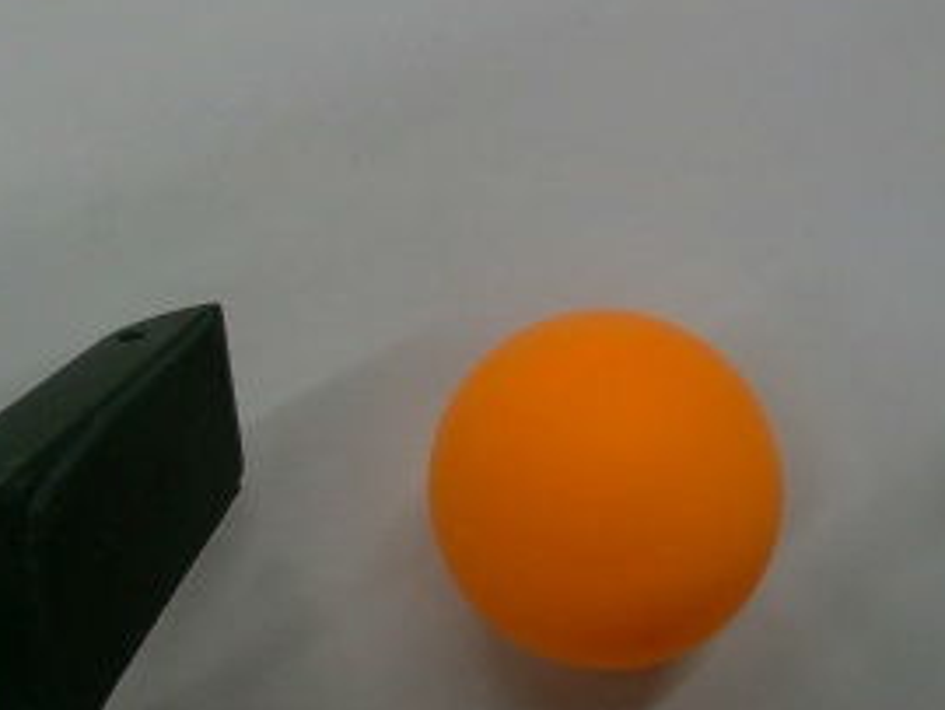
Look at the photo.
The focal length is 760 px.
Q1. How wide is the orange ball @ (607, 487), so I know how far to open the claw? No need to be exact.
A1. 38 millimetres

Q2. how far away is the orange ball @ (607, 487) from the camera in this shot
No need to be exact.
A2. 74 millimetres

